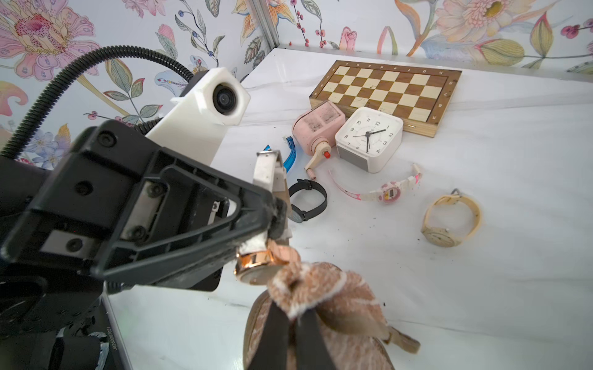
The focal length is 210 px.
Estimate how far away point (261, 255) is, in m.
0.08
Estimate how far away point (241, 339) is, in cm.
28.1
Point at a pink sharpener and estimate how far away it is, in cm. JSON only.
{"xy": [316, 128], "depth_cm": 35.9}
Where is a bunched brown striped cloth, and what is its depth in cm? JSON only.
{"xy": [320, 288], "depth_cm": 7.9}
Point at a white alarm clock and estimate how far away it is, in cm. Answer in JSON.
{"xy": [369, 137], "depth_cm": 33.7}
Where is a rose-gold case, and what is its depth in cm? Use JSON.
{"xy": [256, 266], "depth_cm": 8.0}
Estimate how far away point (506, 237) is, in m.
0.24
